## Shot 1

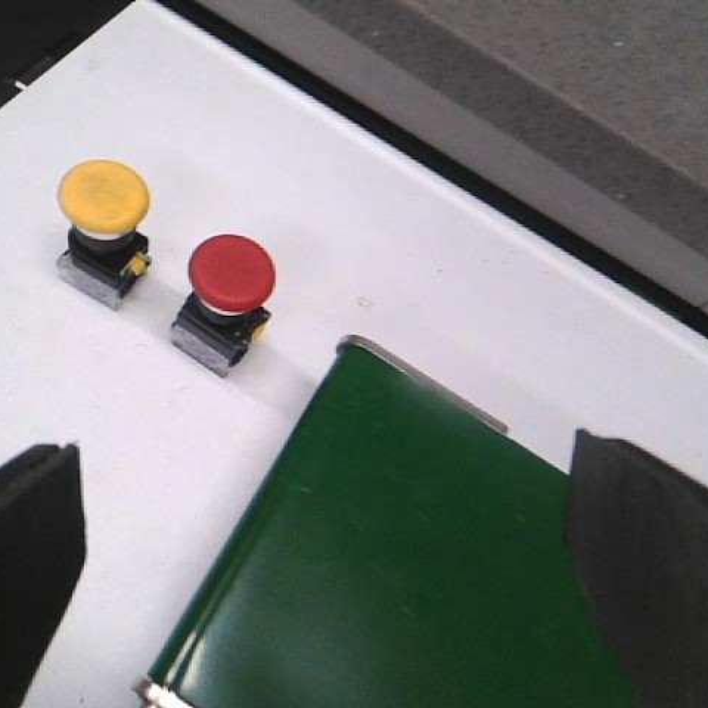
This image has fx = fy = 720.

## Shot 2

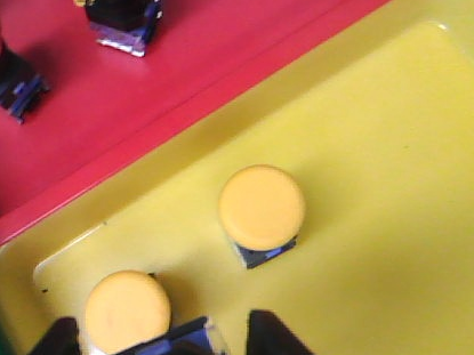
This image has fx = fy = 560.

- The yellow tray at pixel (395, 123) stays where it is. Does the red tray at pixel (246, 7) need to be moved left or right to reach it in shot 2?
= right
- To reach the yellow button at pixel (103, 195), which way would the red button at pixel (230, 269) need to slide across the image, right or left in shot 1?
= left
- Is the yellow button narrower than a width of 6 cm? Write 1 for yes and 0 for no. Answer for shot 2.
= 1
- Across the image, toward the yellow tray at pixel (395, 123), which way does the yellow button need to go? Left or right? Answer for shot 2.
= right
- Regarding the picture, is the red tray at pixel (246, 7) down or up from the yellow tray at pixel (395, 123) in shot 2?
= up
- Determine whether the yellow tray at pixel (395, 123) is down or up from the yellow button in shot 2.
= up
